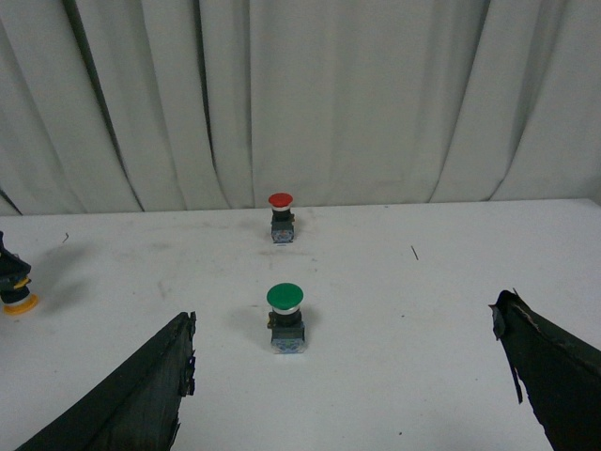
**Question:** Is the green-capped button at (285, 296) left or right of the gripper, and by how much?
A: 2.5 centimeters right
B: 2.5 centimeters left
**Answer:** B: 2.5 centimeters left

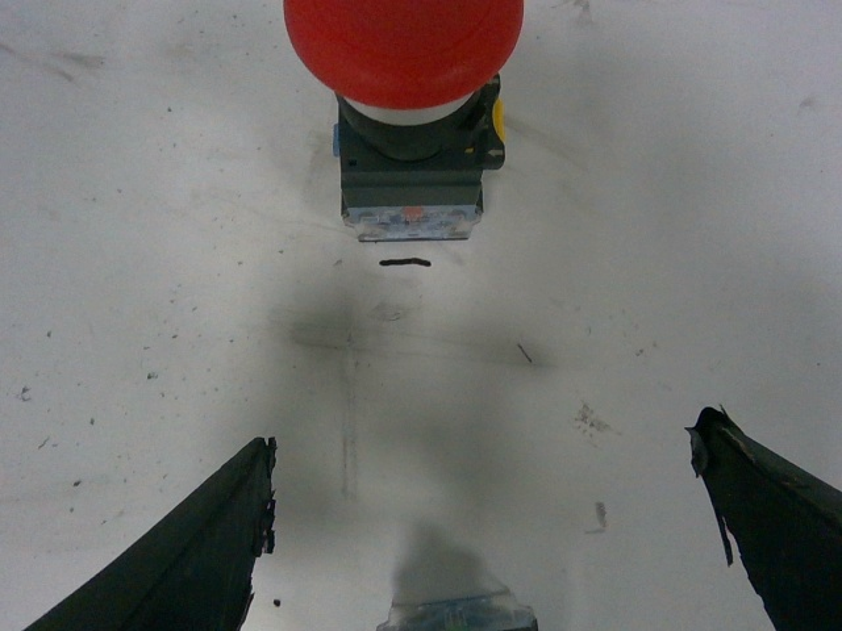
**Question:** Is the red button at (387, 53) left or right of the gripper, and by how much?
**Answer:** 1.3 centimeters left

